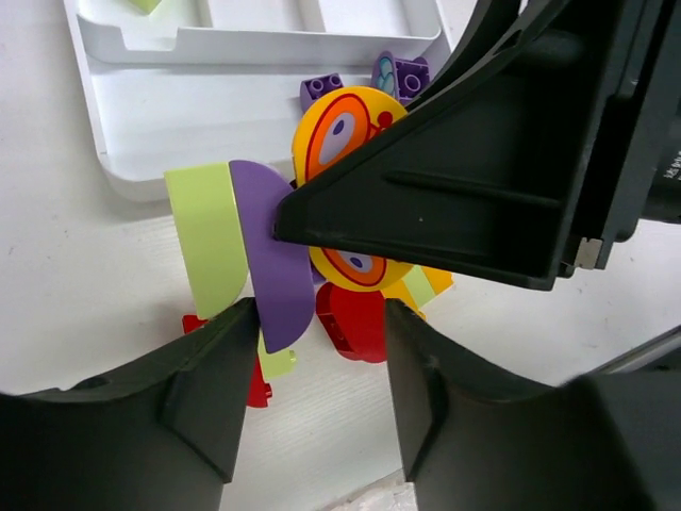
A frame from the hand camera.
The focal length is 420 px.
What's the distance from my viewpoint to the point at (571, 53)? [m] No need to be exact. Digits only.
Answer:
0.10
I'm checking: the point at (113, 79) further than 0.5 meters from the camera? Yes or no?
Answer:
no
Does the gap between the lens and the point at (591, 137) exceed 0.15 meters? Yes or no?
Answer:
no
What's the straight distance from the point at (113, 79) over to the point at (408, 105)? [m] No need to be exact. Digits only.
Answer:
0.22
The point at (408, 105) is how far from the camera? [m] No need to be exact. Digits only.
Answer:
0.15
